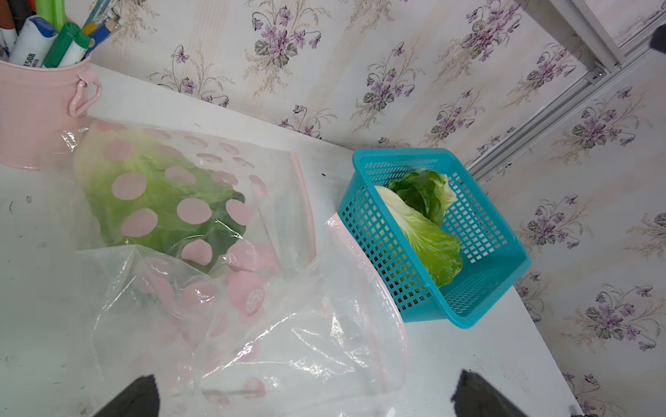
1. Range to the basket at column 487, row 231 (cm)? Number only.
64.9
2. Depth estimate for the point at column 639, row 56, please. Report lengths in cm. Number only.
69.2
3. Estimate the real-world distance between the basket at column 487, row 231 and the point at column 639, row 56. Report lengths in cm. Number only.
46.5
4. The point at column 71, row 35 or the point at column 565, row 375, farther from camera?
point at column 565, row 375
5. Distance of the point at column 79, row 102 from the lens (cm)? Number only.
26.9
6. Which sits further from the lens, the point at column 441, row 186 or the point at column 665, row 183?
point at column 665, row 183
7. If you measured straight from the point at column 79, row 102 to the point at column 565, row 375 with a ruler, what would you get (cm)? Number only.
98.2
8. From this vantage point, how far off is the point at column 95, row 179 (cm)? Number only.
24.3
